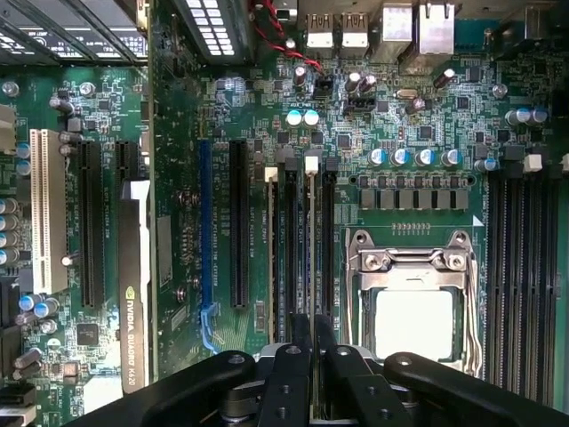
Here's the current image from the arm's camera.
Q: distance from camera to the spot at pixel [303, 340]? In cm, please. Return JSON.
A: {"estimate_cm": 12.2}
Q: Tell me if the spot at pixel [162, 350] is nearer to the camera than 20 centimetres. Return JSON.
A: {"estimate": true}
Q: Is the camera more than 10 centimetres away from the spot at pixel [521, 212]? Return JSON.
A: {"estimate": true}
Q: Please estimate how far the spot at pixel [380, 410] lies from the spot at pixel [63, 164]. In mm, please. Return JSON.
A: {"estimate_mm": 195}
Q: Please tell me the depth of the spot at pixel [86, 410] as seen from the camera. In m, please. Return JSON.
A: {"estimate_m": 0.191}
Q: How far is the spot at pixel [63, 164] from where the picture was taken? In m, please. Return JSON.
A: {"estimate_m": 0.189}
